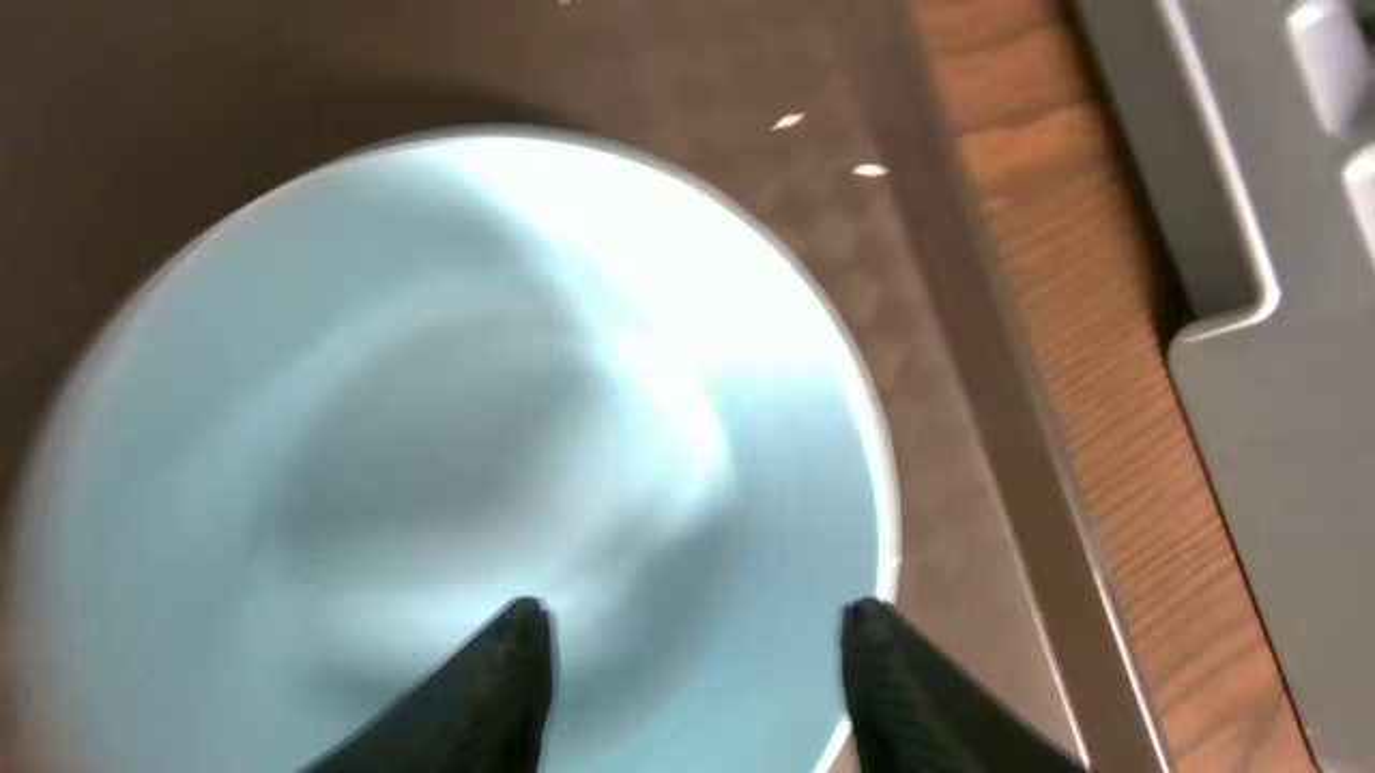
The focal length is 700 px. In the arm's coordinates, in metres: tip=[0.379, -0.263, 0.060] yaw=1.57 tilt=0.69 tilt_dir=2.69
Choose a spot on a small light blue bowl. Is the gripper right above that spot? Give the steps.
Small light blue bowl: at (480, 385)
Where the gripper would land: (603, 589)
Error right in the picture ≈ -0.026 m
Error up in the picture ≈ 0.041 m
Picture right, in the arm's axes = (cos(yaw), sin(yaw)) = (cos(1.57), sin(1.57)) = (0.001, 1.000)
Picture up, in the arm's axes = (-sin(yaw), cos(yaw)) = (-1.000, 0.001)
Move = error right × picture right + error up × picture up = -0.026 × (0.001, 1.000) + 0.041 × (-1.000, 0.001) = (-0.041, -0.026) m
Target = tip + move = (0.379, -0.263) + (-0.041, -0.026) = (0.338, -0.289) m
Length of the move = √((-0.041)² + (-0.026)²) = 0.049 m
Lined up (within 0.02 m)? 0.049 ≥ 0.02, so no
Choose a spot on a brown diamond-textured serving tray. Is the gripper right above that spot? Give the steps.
Brown diamond-textured serving tray: at (179, 104)
Where the gripper would land: (603, 589)
Error right in the picture ≈ -0.087 m
Error up in the picture ≈ 0.095 m
Picture right, in the arm's axes = (cos(yaw), sin(yaw)) = (cos(1.57), sin(1.57)) = (0.001, 1.000)
Picture up, in the arm's axes = (-sin(yaw), cos(yaw)) = (-1.000, 0.001)
Move = error right × picture right + error up × picture up = -0.087 × (0.001, 1.000) + 0.095 × (-1.000, 0.001) = (-0.095, -0.087) m
Target = tip + move = (0.379, -0.263) + (-0.095, -0.087) = (0.284, -0.350) m
Length of the move = √((-0.095)² + (-0.087)²) = 0.129 m
Lined up (within 0.02 m)? 0.129 ≥ 0.02, so no
